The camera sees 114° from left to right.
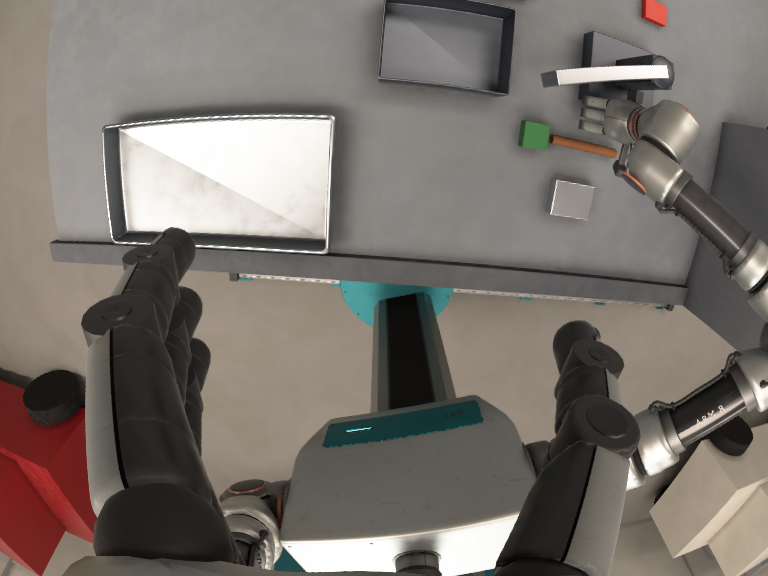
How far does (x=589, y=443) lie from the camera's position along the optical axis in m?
0.076

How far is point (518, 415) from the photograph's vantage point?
2.057 meters

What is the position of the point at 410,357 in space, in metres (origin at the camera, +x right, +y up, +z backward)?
(0.075, -0.198, -1.082)

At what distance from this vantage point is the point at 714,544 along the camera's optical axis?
183.6 centimetres

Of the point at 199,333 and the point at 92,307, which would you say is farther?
the point at 199,333

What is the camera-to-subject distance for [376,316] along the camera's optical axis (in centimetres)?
137.1

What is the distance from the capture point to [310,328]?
1.801 meters

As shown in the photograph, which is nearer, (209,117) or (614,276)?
(209,117)

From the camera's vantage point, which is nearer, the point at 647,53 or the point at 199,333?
the point at 647,53

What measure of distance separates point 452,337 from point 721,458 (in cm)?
239.3

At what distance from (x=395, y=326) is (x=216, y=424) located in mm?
1514

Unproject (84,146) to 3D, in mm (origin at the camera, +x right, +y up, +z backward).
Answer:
(-667, 315, -634)

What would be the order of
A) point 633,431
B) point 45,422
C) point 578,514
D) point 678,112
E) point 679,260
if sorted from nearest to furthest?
1. point 578,514
2. point 633,431
3. point 678,112
4. point 679,260
5. point 45,422

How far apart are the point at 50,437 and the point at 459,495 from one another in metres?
2.452

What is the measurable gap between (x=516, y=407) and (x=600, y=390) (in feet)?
7.074

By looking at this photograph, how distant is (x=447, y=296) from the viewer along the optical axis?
145.7 centimetres

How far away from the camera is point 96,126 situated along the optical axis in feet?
2.029

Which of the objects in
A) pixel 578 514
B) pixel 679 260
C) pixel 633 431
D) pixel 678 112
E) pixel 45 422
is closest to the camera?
pixel 578 514

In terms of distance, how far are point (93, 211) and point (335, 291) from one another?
1.135 m

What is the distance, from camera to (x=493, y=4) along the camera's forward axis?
494 mm

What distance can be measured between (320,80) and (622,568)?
4109mm

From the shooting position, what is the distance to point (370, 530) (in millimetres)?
425

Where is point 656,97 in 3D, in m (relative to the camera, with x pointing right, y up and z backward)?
(0.577, 0.404, -0.602)
